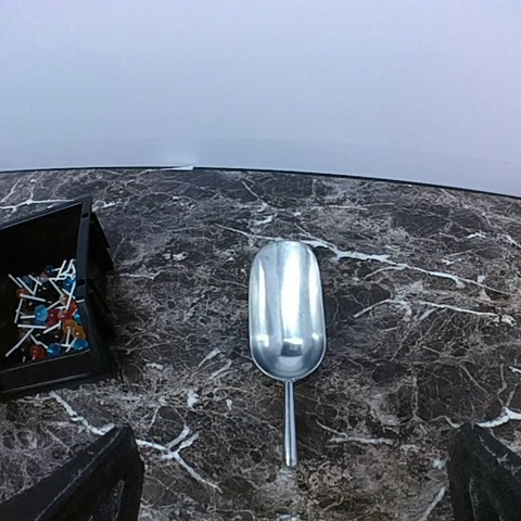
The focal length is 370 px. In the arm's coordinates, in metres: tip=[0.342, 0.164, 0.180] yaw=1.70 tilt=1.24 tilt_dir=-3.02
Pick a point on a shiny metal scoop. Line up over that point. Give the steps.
Shiny metal scoop: at (286, 295)
Where the gripper would land: (292, 515)
Error right in the image: about -0.005 m
Error up in the image: about 0.152 m
Image right, in the arm's axes = (cos(yaw), sin(yaw)) = (cos(1.70), sin(1.70)) = (-0.129, 0.992)
Image up, in the arm's axes = (-sin(yaw), cos(yaw)) = (-0.992, -0.129)
Move = error right * image right + error up * image up = -0.005 * (-0.129, 0.992) + 0.152 * (-0.992, -0.129) = (-0.150, -0.025) m
Goal = tip + move = (0.342, 0.164) + (-0.150, -0.025) = (0.192, 0.139) m
Distance to move = sqrt((-0.150)^2 + (-0.025)^2) = 0.152 m
Lined up before moving (within 0.02 m)? 0.152 >= 0.02, so no
